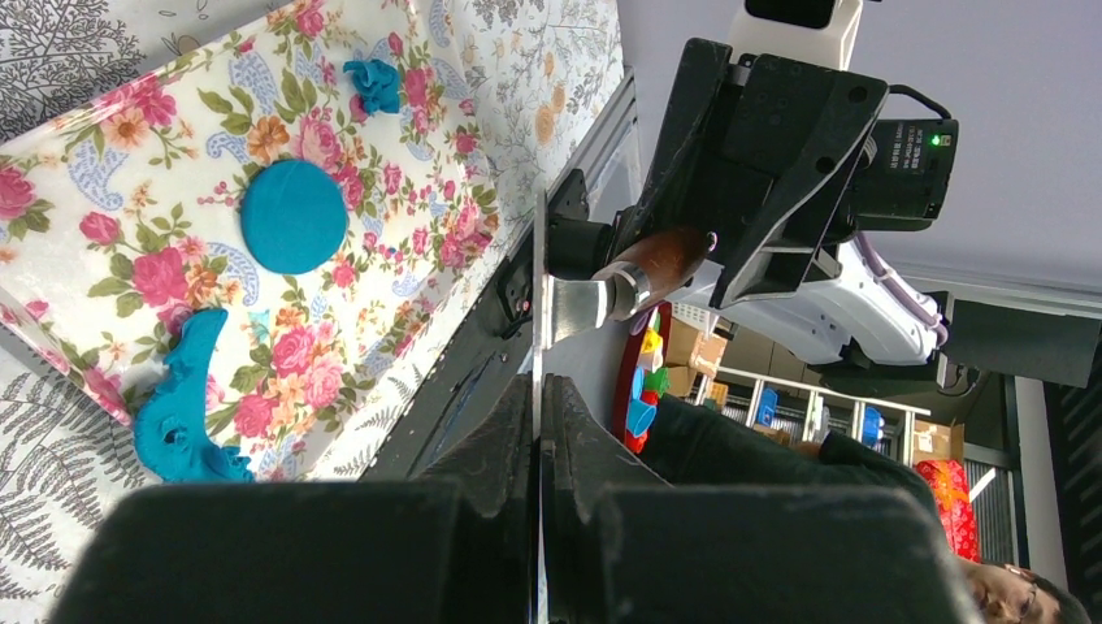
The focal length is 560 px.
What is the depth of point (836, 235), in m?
0.356
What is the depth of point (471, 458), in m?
0.086
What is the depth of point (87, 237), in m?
0.219
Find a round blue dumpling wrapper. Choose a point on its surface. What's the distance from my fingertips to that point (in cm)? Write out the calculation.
Where the fingertips would meet: at (545, 388), depth ≈ 14.9 cm
Round blue dumpling wrapper: at (293, 204), depth ≈ 29.6 cm
Forward = object depth - fingertip depth = 29.6 - 14.9 = 14.7 cm
Right of the fingertips ≈ -13.7 cm
Down from the fingertips ≈ -7.9 cm
Distance = √(forward² + right² + down²) = √(14.7² + (-13.7)² + (-7.9)²) = 21.6 cm
